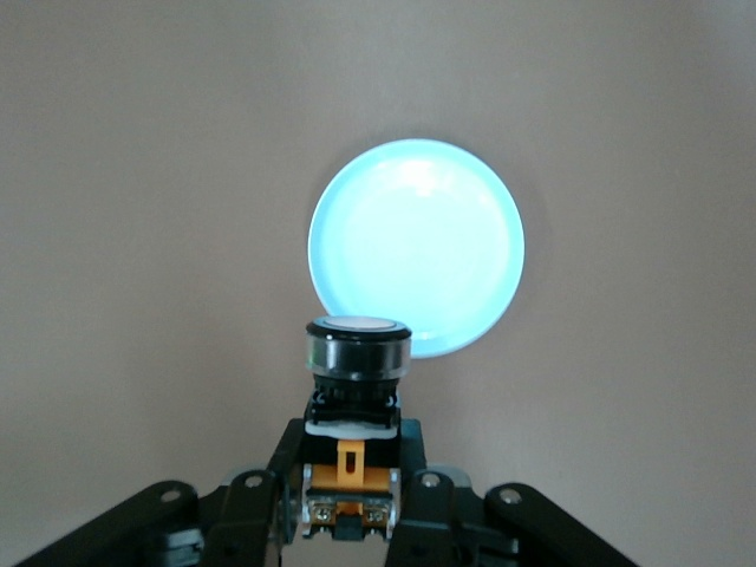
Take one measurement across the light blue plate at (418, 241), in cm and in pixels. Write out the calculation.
Physical size ≈ 18.5 cm
Edges: (323, 194), (514, 292)
Apparent size = sqrt((514 - 323)^2 + (292 - 194)^2) = 215 px
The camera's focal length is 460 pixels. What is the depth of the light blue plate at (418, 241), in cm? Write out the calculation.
Depth = focal length * physical size / apparent size = 460 * 18.5 / 215 = 39.6 cm
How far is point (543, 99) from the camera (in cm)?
39.0
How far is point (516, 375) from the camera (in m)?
0.425
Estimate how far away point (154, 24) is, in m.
0.391
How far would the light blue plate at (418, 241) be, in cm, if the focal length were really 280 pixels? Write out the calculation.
Depth = focal length * physical size / apparent size = 280 * 18.5 / 215 = 24.1 cm
